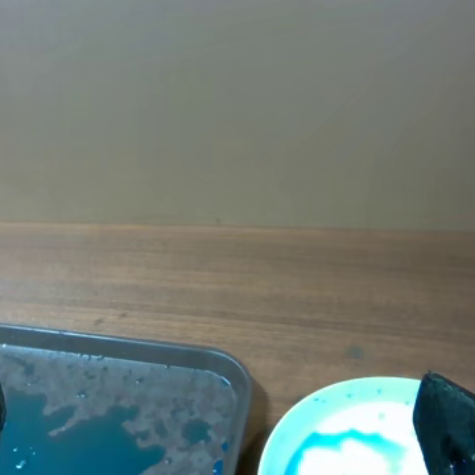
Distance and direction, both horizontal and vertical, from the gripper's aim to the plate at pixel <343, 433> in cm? 8.9 right / 16.7 down
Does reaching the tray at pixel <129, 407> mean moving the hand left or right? left
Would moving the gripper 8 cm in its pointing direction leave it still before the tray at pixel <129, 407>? Yes
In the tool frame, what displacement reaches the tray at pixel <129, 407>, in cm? 6.3 left / 18.8 down / 17.5 forward
